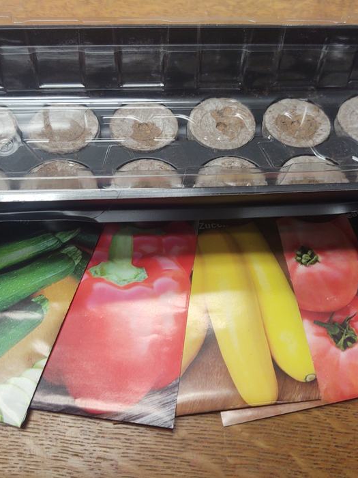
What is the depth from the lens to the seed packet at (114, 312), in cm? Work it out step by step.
Edges: (130, 225), (104, 419)
Real span parallel to the image plane ≈ 8.9 cm
Apparent span = √((130 - 104)² + (419 - 225)²) = 196 px
Focal length ≈ 500 px
Depth = focal length × real span / apparent span = 500 × 8.9 / 196 = 22.7 cm
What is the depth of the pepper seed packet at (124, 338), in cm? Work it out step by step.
Edges: (129, 224), (102, 418)
Real span parallel to the image plane ≈ 8.9 cm
Apparent span = √((129 - 102)² + (418 - 224)²) = 196 px
Depth = focal length × real span / apparent span = 500 × 8.9 / 196 = 22.7 cm
